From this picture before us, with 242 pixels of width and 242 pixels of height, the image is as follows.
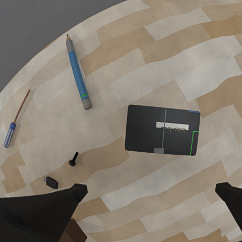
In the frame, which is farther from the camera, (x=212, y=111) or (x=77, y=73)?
(x=77, y=73)

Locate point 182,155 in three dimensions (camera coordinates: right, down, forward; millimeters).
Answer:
(72, 42, 157)

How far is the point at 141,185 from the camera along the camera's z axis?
168mm

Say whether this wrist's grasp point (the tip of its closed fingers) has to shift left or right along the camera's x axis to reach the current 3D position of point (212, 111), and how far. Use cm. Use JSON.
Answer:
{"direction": "right", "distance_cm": 8.9}

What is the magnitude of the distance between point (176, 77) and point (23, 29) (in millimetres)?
576

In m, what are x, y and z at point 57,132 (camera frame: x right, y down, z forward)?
(-0.090, 0.015, 0.190)

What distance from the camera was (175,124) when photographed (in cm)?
15.7

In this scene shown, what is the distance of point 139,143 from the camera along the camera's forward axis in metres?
0.166

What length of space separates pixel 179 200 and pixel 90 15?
675 millimetres

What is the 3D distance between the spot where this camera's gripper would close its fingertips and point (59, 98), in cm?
16.4

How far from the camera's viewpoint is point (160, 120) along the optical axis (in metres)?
0.161

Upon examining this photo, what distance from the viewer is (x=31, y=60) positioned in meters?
0.202

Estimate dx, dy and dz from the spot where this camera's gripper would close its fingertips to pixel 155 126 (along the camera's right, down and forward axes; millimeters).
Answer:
(19, -44, 70)

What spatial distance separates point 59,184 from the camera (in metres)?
0.193

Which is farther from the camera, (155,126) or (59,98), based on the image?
(59,98)

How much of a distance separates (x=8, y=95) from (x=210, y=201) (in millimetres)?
371

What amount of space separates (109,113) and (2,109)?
0.227m

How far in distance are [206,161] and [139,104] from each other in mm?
108

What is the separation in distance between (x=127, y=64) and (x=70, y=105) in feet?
0.291

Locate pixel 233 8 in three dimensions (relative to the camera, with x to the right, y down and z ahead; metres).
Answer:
(0.168, -0.190, 0.132)

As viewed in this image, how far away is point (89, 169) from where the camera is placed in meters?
0.181

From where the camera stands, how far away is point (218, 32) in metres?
0.142

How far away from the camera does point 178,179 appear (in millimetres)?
158
